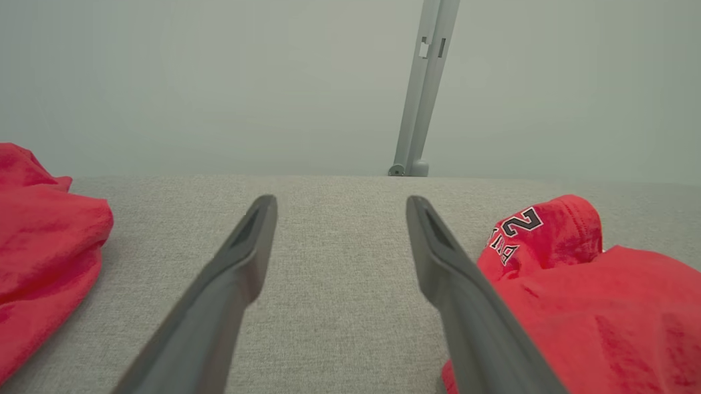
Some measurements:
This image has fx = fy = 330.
Input: what is distance of the garment at pixel column 605, row 306 to the camera
I need it in metres. Tell me briefly.
Output: Maybe 0.176 meters.
Input: How far back from the lens is the grey post at pixel column 425, row 66 (metres)? Answer in a sentence.
Output: It's 0.632 meters away.
Input: Work out which of the surface at column 37, row 219 and the surface at column 372, row 167 is closer to the camera. Tell me briefly.
Output: the surface at column 37, row 219
Input: Between the surface at column 216, row 188 and the surface at column 248, row 11, which is further from where the shot was taken? Answer in a sentence.
Output: The more distant is the surface at column 248, row 11.
Input: is the surface at column 64, row 181 more distant from the lens than the surface at column 470, row 127
Return a boolean.
Output: false
Input: camera to the surface at column 283, row 372 distance pls
I need it in metres. Tell me briefly.
Output: Somewhere near 0.186 meters.
Input: Measure how far the surface at column 372, row 167 and the grey post at pixel column 425, row 66 are from each other. I need it in metres. Tell me briefly.
Output: Close to 0.231 meters.
